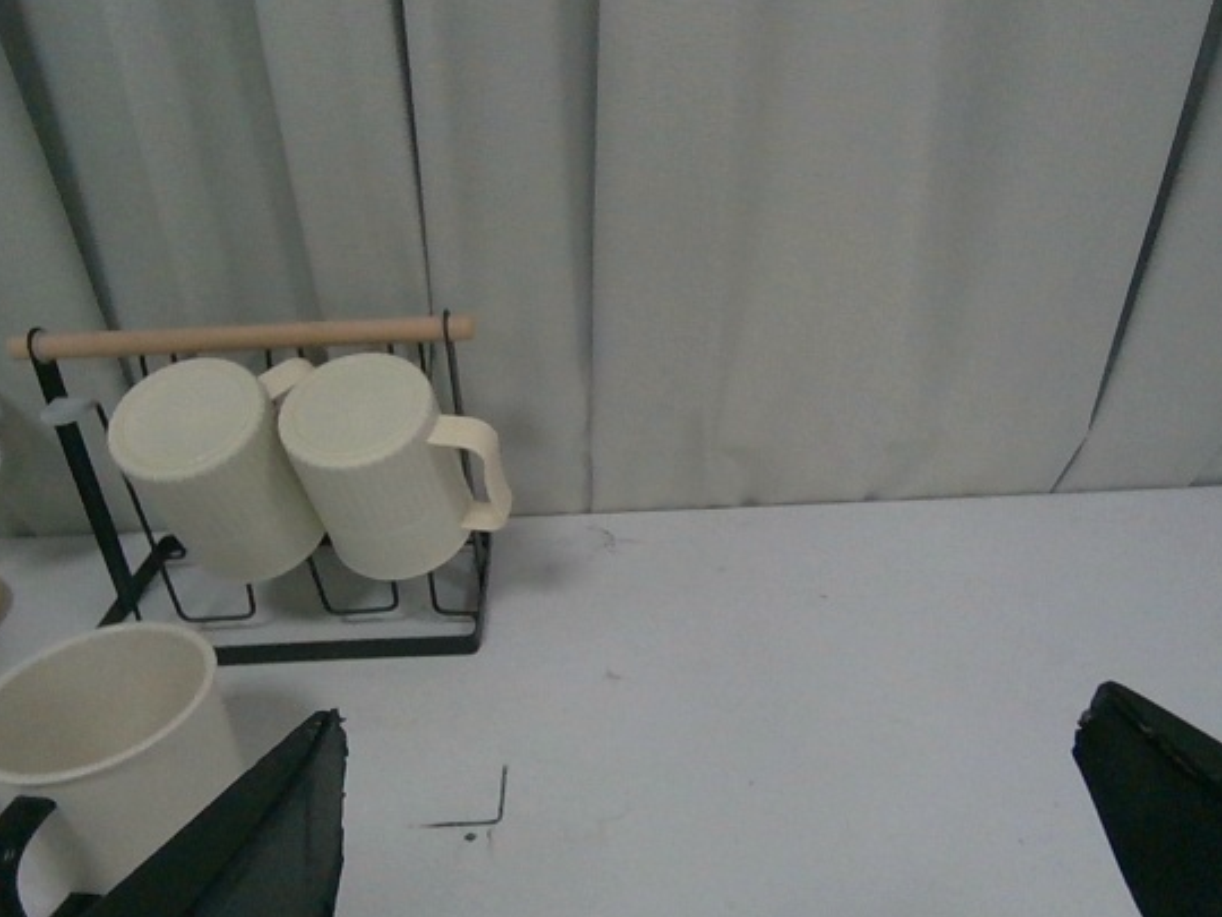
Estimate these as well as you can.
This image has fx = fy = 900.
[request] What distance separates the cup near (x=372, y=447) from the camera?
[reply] 41.7 centimeters.
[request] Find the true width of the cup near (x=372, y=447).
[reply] 8.8 centimeters.
